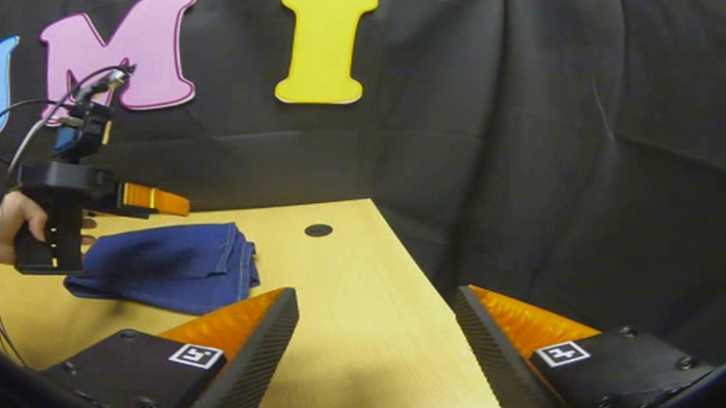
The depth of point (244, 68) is 49.1 centimeters.
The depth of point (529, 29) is 44.0 centimeters.
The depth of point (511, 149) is 56.5 centimeters.
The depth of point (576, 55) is 37.8 centimeters.
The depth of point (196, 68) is 46.8 centimeters.
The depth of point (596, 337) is 7.1 centimeters.
